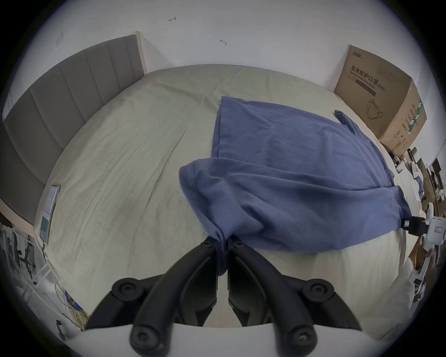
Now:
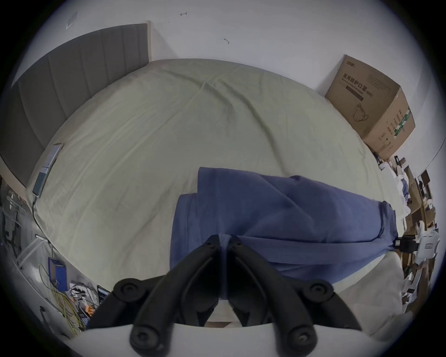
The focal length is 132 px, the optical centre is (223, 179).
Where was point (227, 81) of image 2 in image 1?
[230, 91]
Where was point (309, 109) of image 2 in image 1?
[325, 115]
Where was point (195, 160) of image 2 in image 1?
[199, 225]
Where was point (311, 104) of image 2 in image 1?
[325, 106]
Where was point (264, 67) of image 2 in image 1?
[267, 67]
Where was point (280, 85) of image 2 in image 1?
[289, 86]
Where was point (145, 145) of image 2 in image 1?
[138, 201]
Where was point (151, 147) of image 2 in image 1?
[146, 206]
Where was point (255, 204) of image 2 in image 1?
hidden
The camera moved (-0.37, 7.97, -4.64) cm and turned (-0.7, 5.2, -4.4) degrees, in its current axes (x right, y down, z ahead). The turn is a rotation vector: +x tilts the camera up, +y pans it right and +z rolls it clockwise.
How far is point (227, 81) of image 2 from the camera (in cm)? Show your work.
Same point in image 1: (230, 91)
Lens distortion: too large to triangulate
Depth by eye ~ 40.4 cm
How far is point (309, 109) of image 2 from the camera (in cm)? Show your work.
Same point in image 1: (325, 115)
Lens distortion: too large to triangulate
Depth by eye ~ 41.7 cm
